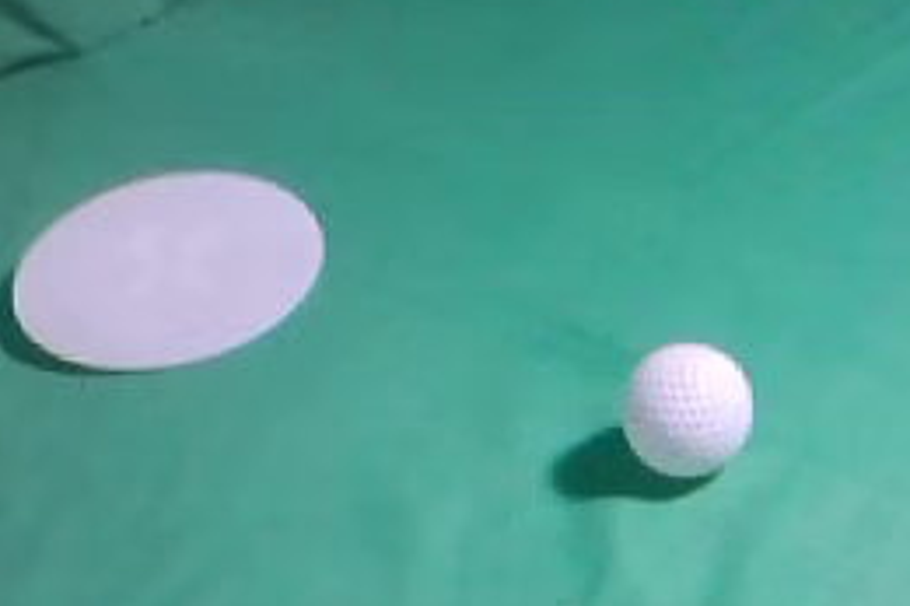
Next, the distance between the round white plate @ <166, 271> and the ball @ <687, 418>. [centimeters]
27.1 cm
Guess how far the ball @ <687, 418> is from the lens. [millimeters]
514 mm
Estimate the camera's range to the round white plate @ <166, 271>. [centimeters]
67.8 cm
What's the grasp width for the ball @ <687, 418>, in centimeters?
3.8 cm
